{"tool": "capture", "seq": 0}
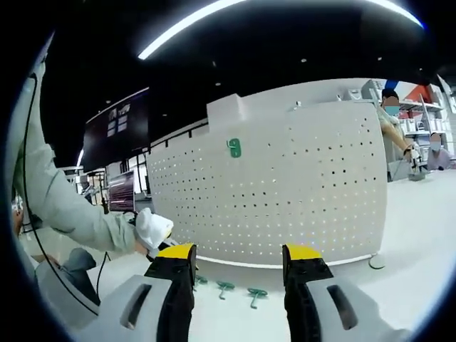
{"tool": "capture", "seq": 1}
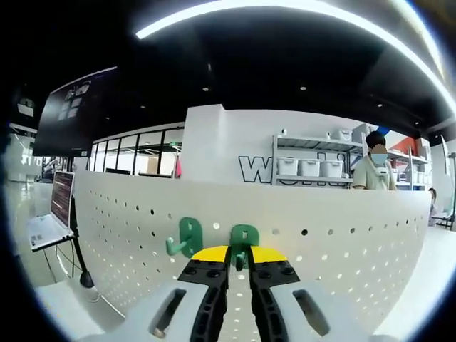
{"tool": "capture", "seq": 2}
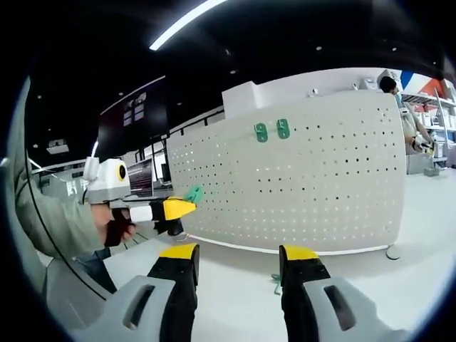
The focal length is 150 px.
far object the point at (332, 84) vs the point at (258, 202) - The point at (332, 84).
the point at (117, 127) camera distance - 64.8 cm.
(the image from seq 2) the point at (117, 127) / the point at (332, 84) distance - 309.3 cm.
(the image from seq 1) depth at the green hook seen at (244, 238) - 12.1 cm.
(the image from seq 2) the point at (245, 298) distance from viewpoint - 21.8 cm.
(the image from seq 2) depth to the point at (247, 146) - 35.7 cm.
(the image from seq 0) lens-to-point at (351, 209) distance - 24.8 cm.
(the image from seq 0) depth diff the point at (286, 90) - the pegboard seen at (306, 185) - 218.0 cm.
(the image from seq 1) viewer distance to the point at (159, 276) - 13.8 cm.
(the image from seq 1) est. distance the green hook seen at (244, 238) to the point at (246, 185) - 4.6 cm.
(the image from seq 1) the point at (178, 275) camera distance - 13.3 cm.
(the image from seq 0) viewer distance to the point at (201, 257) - 42.5 cm.
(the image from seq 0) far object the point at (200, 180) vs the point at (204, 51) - The point at (204, 51).
